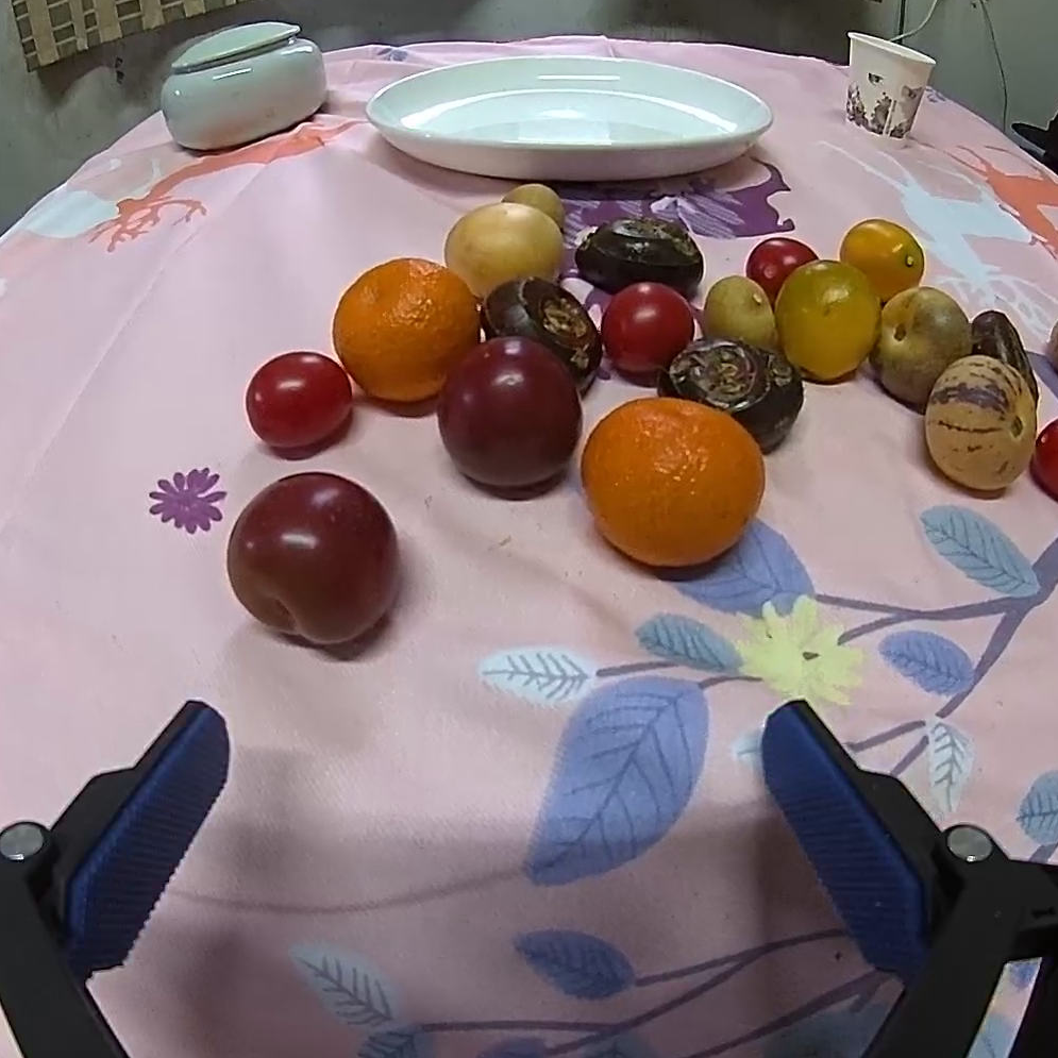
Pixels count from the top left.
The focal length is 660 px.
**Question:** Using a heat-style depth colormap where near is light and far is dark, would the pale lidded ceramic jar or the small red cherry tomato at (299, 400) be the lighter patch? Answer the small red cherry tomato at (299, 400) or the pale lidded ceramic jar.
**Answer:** The small red cherry tomato.

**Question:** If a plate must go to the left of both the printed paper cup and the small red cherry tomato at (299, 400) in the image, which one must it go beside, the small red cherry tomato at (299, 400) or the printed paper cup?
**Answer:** The small red cherry tomato.

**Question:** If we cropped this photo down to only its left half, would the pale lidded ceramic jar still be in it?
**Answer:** Yes.

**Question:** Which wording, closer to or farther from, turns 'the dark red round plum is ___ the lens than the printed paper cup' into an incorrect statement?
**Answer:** Farther from.

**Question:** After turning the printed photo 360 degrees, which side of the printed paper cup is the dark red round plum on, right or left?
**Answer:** Left.

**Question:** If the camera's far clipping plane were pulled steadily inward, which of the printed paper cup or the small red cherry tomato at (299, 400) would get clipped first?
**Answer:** The printed paper cup.

